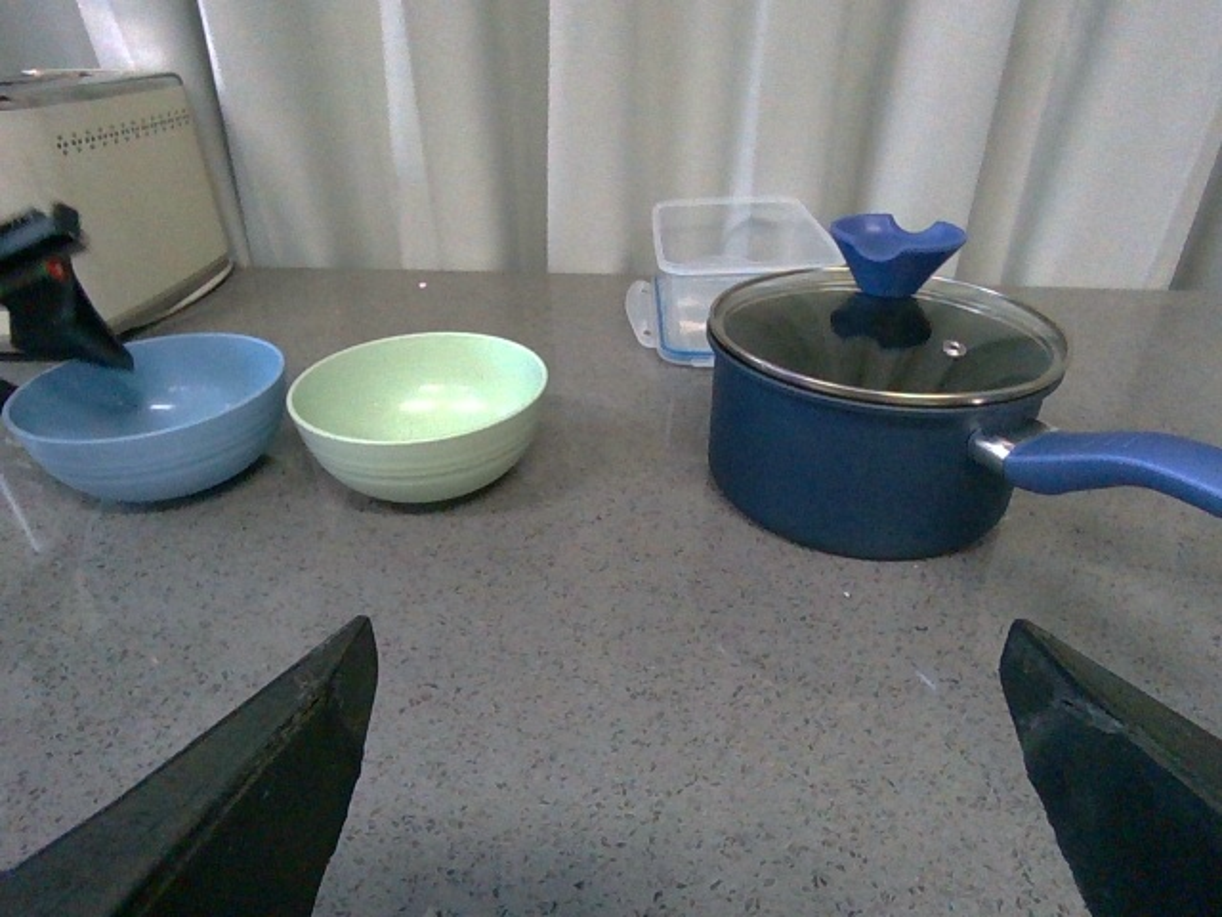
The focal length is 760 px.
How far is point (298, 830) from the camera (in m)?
0.079
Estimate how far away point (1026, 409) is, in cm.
32.2
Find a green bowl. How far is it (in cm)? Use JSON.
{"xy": [417, 419], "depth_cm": 45.5}
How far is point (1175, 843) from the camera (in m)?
0.074
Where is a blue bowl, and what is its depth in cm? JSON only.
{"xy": [214, 430], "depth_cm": 37.2}
